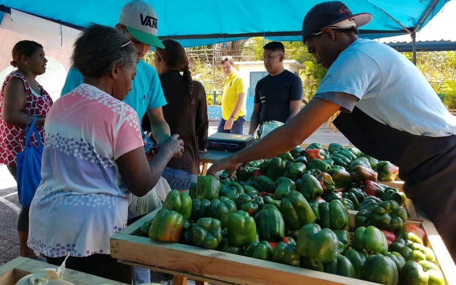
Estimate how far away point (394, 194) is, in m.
2.21
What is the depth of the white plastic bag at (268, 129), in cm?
401.2
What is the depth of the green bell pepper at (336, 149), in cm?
364.0
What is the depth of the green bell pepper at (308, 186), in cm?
218.4
